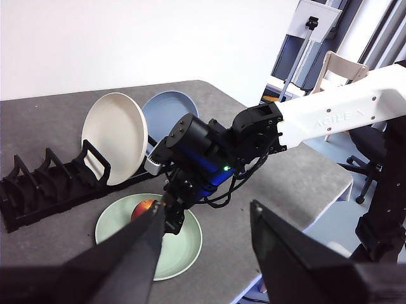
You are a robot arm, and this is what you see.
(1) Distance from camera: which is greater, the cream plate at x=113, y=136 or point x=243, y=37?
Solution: point x=243, y=37
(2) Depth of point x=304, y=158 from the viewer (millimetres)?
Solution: approximately 974 millimetres
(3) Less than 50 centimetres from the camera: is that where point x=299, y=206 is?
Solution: no
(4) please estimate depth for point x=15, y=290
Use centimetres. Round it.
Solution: approximately 5 centimetres
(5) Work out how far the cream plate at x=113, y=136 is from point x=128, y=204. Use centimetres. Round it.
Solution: approximately 16 centimetres
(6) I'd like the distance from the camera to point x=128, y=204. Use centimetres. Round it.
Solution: approximately 60 centimetres
